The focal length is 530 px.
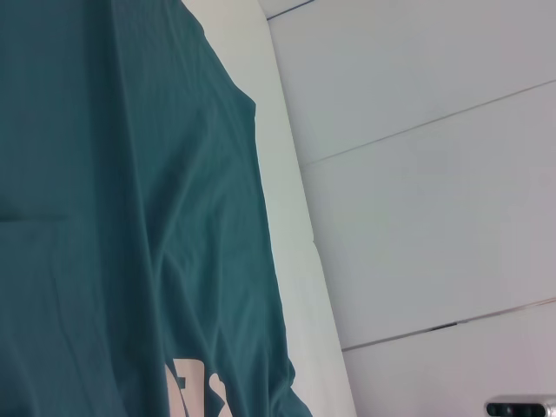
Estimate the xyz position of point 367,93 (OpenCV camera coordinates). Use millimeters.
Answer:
(196, -247, 1103)

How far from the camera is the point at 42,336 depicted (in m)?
0.247

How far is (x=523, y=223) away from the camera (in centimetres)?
91.9

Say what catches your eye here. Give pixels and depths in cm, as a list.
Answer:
- shirt (114, 218): 33.8 cm

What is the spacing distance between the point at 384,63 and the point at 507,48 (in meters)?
0.234

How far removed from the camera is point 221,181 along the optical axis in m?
0.577

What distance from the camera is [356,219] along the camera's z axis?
102.2 cm

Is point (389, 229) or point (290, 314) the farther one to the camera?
point (389, 229)

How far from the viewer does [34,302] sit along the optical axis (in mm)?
246

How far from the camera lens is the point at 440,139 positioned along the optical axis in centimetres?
101.5

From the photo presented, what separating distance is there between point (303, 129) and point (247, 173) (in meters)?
0.475

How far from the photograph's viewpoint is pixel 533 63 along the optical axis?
39.41 inches

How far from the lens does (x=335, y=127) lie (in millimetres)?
1103

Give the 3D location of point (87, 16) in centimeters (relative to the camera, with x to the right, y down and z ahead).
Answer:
(-13.7, -14.5, 39.6)

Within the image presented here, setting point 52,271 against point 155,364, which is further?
point 155,364

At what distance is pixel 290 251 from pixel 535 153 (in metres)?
0.497

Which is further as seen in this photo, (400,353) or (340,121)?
(340,121)

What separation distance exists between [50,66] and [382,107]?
2.759 ft
